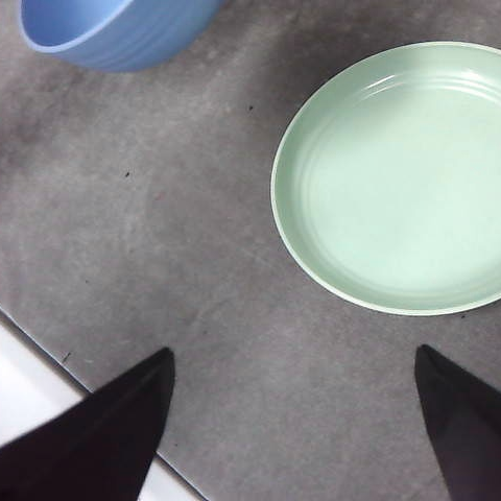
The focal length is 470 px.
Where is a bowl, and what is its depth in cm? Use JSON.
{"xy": [109, 31], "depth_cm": 23.7}
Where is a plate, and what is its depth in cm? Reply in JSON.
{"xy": [432, 177], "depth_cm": 32.6}
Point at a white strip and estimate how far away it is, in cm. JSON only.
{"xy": [16, 418], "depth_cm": 35.0}
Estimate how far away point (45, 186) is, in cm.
43.4
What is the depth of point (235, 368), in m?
0.318
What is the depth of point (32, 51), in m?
0.518
